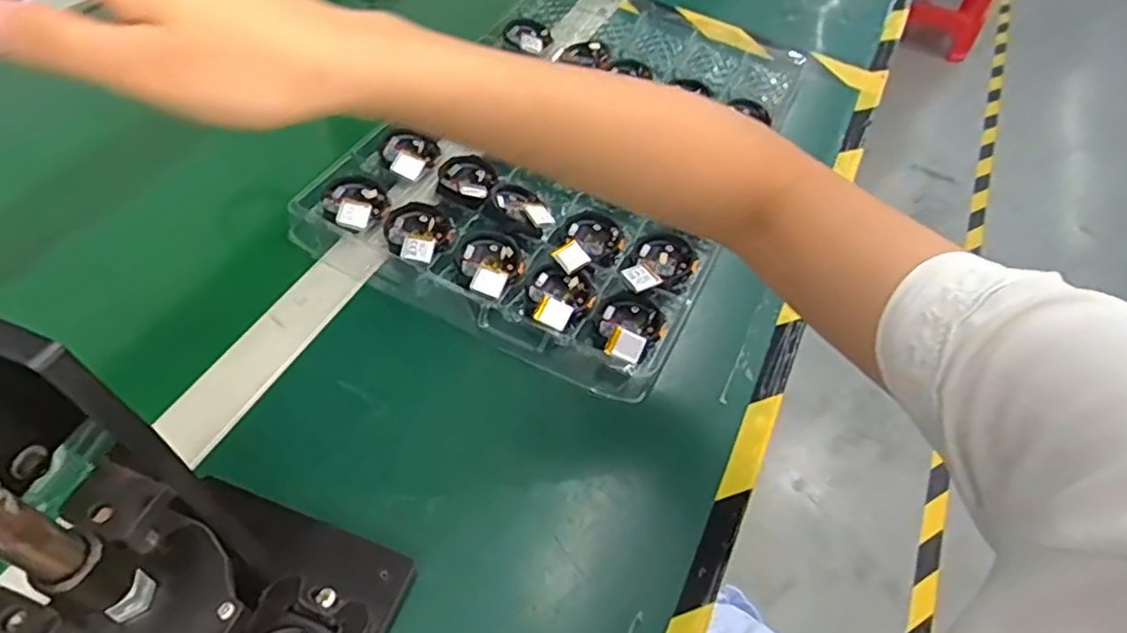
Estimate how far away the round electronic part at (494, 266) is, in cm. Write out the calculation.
Endpoints: (491, 232), (491, 299)
Real size ≈ 4.9 cm
Size in the image = 299 − 232 = 67 px
Focal length ≈ 650 px
Distance = focal length × real size / size in the image = 650 × 4.9 / 67 = 47.5 cm
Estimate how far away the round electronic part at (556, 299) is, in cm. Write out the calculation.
Endpoints: (525, 299), (595, 299)
Real size ≈ 4.9 cm
Size in the image = 595 − 525 = 70 px
Distance = focal length × real size / size in the image = 650 × 4.9 / 70 = 45.5 cm
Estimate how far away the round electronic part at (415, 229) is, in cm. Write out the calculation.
Endpoints: (384, 230), (455, 230)
Real size ≈ 5.3 cm
Size in the image = 455 − 384 = 71 px
Distance = focal length × real size / size in the image = 650 × 5.3 / 71 = 48.5 cm
